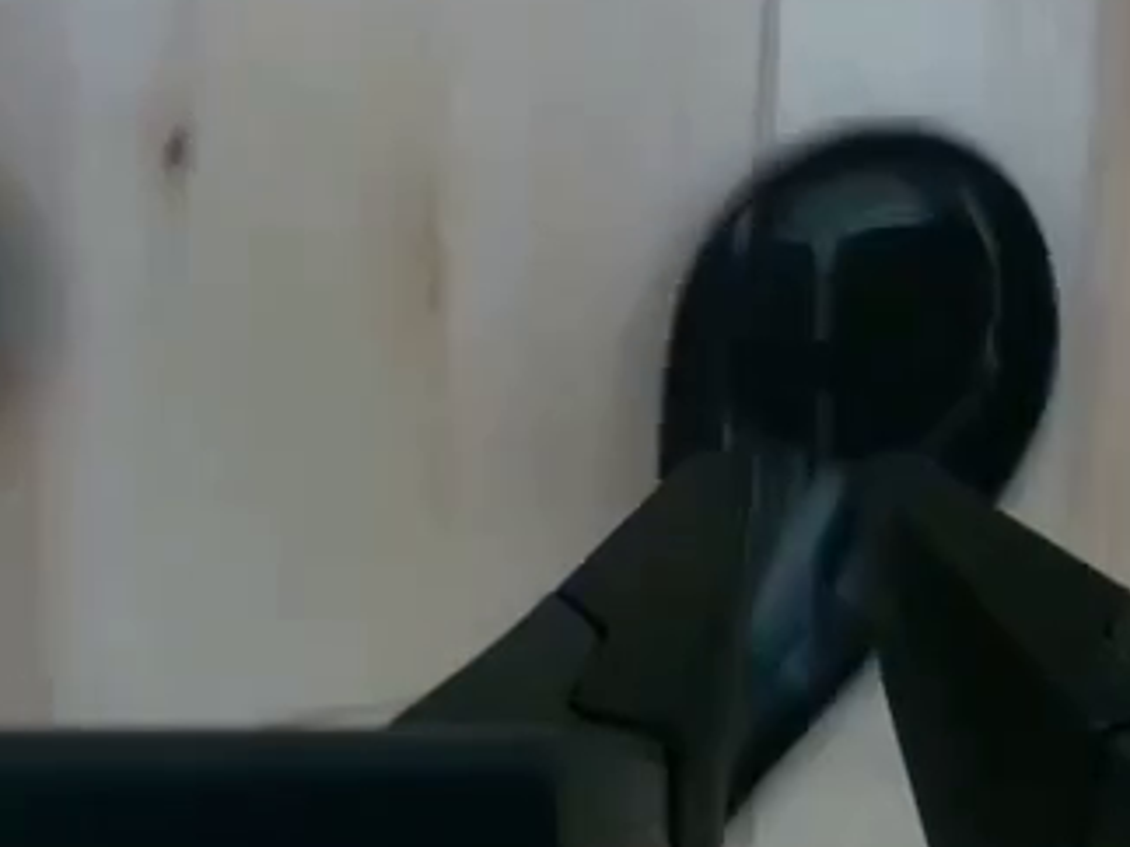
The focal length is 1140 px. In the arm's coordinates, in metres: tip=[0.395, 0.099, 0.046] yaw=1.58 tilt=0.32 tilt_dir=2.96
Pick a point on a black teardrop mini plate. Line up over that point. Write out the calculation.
Black teardrop mini plate: at (851, 316)
Where the gripper would land: (761, 439)
Gap right in the picture ≈ 0.012 m
Gap up in the picture ≈ 0.016 m
Picture right, in the arm's axes = (cos(yaw), sin(yaw)) = (cos(1.58), sin(1.58)) = (-0.009, 1.000)
Picture up, in the arm's axes = (-sin(yaw), cos(yaw)) = (-1.000, -0.009)
Move = gap right × picture right + gap up × picture up = 0.012 × (-0.009, 1.000) + 0.016 × (-1.000, -0.009) = (-0.016, 0.012) m
Goal = tip + move = (0.395, 0.099) + (-0.016, 0.012) = (0.379, 0.111) m
Length of the move = √((-0.016)² + 0.012²) = 0.02000 m
Already lined up (within 0.02 m)? 0.02000 ≥ 0.02, so no
